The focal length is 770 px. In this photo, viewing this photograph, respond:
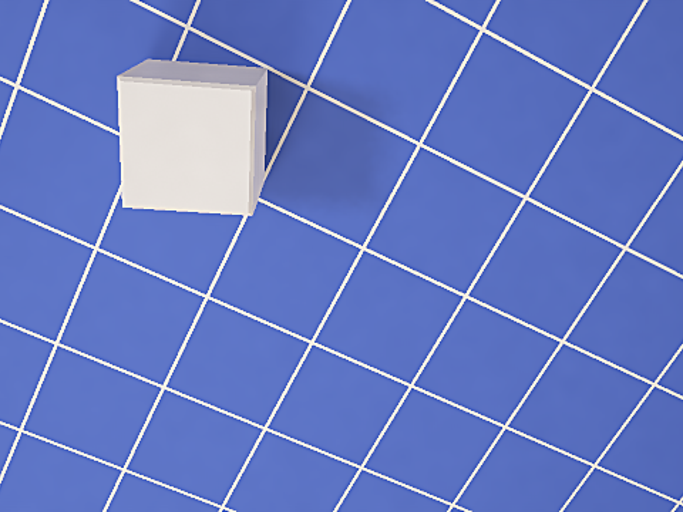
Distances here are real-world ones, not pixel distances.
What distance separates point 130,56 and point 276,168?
75 mm

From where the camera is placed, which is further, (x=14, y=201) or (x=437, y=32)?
(x=14, y=201)

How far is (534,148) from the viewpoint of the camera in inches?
13.02

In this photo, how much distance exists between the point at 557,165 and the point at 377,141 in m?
0.08

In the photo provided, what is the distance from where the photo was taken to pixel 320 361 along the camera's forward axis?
0.37 meters

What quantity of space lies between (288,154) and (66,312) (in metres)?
0.13

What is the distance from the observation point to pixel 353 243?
1.139 ft

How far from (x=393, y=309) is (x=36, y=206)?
165 millimetres

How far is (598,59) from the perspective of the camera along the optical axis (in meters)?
0.32

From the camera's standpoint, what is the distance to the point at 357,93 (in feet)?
1.06

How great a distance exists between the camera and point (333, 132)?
0.33 meters

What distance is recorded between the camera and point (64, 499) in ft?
1.31

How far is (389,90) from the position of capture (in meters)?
0.32

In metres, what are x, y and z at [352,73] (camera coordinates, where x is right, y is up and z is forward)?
(0.004, 0.076, 0.319)

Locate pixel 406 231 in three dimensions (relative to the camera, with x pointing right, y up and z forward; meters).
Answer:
(0.029, 0.011, 0.345)
